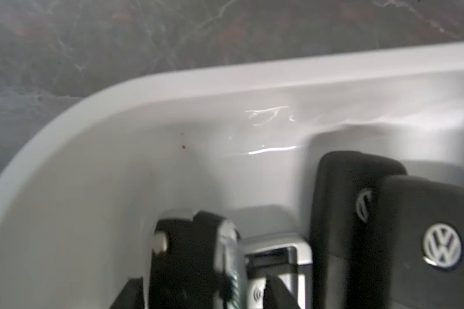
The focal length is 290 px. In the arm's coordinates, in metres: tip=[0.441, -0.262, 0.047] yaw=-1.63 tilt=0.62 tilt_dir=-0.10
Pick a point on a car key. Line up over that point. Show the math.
Car key: at (188, 271)
Where the gripper would land: (209, 291)
Gap right in the image ≈ -0.007 m
Gap up in the image ≈ 0.009 m
Image right, in the arm's axes = (cos(yaw), sin(yaw)) = (cos(-1.63), sin(-1.63)) = (-0.059, -0.998)
Image up, in the arm's axes = (-sin(yaw), cos(yaw)) = (0.998, -0.059)
Move = gap right × image right + gap up × image up = -0.007 × (-0.059, -0.998) + 0.009 × (0.998, -0.059) = (0.009, 0.006) m
Goal = tip + move = (0.441, -0.262) + (0.009, 0.006) = (0.450, -0.256) m
Distance to move = √(0.009² + 0.006²) = 0.011 m
Lined up to begin with (within 0.02 m)? 0.011 < 0.02, so yes
